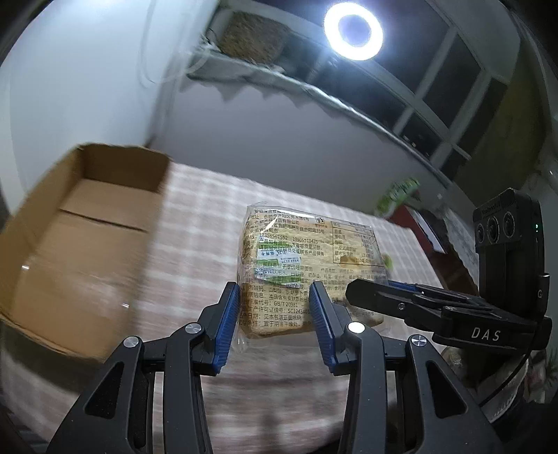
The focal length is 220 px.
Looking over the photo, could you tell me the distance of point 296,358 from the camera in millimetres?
193

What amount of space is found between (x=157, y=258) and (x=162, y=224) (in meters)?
0.053

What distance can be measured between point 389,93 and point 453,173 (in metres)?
1.252

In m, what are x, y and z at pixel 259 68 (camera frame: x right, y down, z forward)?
(-0.049, -0.530, 0.551)

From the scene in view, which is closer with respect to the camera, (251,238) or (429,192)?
(251,238)

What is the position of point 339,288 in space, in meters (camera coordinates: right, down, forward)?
(0.044, 0.039, 0.140)

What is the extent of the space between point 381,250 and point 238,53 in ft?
4.182

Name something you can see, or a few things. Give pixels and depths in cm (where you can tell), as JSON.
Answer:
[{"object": "checked tablecloth", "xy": [195, 223], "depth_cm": 27.0}, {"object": "packaged sliced bread", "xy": [307, 265], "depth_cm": 13.6}, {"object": "ring light", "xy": [353, 31]}, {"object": "open cardboard box", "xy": [87, 223]}]

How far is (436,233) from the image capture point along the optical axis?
0.919m

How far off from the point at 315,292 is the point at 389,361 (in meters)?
0.056

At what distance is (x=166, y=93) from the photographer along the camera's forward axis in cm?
53.8

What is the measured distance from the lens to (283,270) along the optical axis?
0.416 ft

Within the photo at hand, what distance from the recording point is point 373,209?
1.080 meters

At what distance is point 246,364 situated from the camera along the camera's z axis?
0.171 metres

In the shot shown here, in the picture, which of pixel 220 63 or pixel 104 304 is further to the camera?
pixel 220 63

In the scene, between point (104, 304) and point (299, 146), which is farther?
point (299, 146)

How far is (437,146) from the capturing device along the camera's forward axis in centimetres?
160.3

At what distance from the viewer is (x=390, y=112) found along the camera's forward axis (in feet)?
4.520
